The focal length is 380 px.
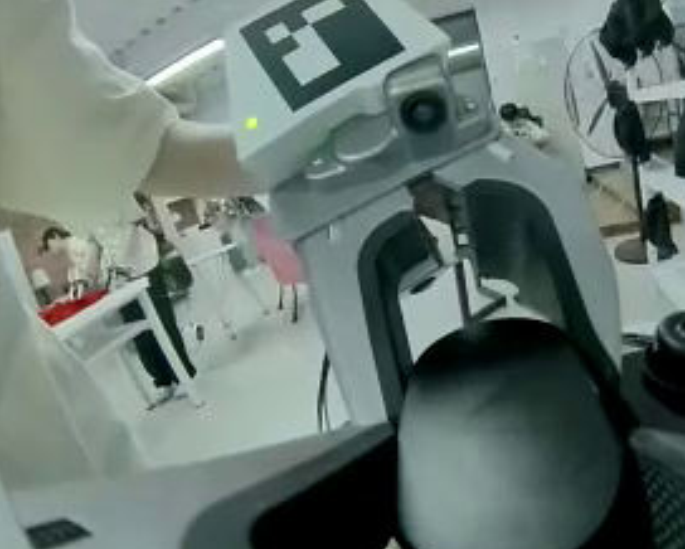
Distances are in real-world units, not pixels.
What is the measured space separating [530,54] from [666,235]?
3459 millimetres

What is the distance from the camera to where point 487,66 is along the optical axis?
3.846m

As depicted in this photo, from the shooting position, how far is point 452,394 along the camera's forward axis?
0.097 m

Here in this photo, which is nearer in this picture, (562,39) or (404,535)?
(404,535)

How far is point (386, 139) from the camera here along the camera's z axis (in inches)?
5.76

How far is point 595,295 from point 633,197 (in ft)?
10.869

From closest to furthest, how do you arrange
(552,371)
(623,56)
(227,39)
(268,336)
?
(552,371) < (227,39) < (623,56) < (268,336)

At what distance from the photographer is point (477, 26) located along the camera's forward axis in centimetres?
392.2

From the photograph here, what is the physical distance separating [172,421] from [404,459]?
2659mm

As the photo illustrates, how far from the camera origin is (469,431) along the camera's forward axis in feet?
0.288

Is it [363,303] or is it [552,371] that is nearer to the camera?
[552,371]

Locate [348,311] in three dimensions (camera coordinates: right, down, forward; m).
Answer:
(0.002, 0.013, 0.137)

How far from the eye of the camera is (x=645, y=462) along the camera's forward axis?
0.059 metres

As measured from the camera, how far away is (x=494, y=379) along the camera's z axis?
93mm

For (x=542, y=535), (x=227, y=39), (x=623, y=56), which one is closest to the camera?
(x=542, y=535)

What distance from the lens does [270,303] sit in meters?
3.753

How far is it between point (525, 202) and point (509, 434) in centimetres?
9.3

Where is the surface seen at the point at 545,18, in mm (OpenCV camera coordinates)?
(2043, -2972, 3371)

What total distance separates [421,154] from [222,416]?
236.3 cm

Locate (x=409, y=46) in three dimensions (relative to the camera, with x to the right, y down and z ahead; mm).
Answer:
(20, -90, 138)

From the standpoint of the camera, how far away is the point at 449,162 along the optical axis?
0.149 metres
